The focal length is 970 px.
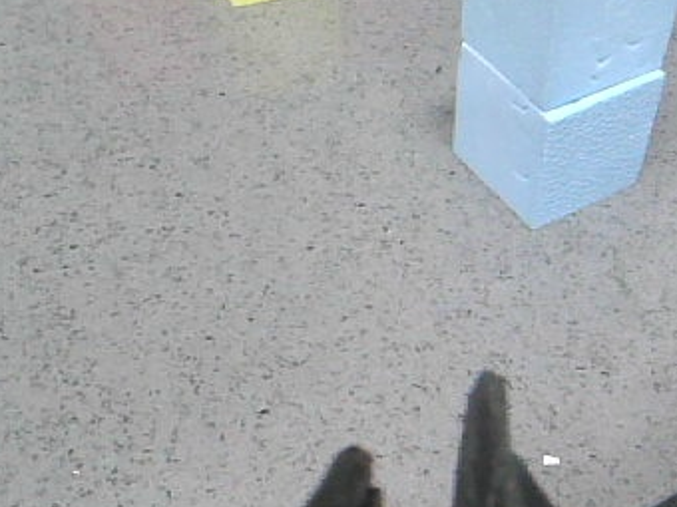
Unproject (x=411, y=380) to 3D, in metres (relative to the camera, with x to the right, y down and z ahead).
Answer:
(0.026, 0.047, 0.355)

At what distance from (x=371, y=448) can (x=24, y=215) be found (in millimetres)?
183

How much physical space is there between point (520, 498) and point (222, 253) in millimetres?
312

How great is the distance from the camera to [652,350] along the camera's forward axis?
1.184ft

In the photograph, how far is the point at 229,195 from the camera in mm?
427

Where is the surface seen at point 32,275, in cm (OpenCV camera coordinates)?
(-11.8, 0.9, 39.7)

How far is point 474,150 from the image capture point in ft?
1.392

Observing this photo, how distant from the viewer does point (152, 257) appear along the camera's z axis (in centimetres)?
40.2

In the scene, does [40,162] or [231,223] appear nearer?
[231,223]

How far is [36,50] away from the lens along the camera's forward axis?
502 mm

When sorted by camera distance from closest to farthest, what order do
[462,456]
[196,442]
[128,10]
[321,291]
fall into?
[462,456] → [196,442] → [321,291] → [128,10]

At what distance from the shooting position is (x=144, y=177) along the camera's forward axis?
436mm

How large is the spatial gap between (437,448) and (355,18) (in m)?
0.268

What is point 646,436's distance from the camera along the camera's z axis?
334 mm

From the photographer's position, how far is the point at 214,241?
0.408 m

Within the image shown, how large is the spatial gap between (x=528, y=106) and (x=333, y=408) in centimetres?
13.8

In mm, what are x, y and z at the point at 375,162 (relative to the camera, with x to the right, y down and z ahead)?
(17, -41, 440)

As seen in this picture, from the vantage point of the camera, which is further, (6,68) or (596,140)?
(6,68)

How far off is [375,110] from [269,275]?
115mm

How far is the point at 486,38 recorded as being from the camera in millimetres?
384

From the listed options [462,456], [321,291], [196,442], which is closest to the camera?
[462,456]

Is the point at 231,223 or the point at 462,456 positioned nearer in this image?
the point at 462,456

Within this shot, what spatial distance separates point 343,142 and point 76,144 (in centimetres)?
11.8
